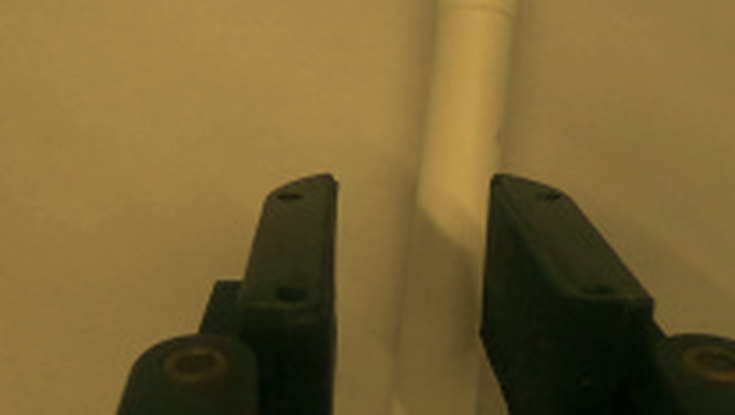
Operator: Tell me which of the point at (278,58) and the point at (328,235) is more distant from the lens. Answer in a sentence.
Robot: Out of the point at (278,58) and the point at (328,235), the one further from the camera is the point at (278,58).
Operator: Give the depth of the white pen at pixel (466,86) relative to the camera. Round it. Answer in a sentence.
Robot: From the viewpoint of this photo, the white pen at pixel (466,86) is 0.12 m away.
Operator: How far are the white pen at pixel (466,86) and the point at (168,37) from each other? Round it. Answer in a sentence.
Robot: The distance of the white pen at pixel (466,86) from the point at (168,37) is about 0.05 m.
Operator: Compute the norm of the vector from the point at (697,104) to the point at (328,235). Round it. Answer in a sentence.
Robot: Taking depth into account, the point at (697,104) and the point at (328,235) are 0.08 m apart.
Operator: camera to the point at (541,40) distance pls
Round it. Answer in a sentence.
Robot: The point at (541,40) lies at roughly 0.13 m from the camera.
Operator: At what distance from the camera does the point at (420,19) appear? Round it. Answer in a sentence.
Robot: From the lens, the point at (420,19) is about 0.14 m away.
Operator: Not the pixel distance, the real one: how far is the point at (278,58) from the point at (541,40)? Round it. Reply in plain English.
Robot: Straight-line distance, the point at (278,58) to the point at (541,40): 0.05 m.
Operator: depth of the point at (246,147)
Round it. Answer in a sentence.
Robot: The point at (246,147) appears at a camera distance of 0.13 m.
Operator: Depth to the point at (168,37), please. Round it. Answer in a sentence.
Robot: Along the camera's viewing axis, the point at (168,37) is 0.14 m out.
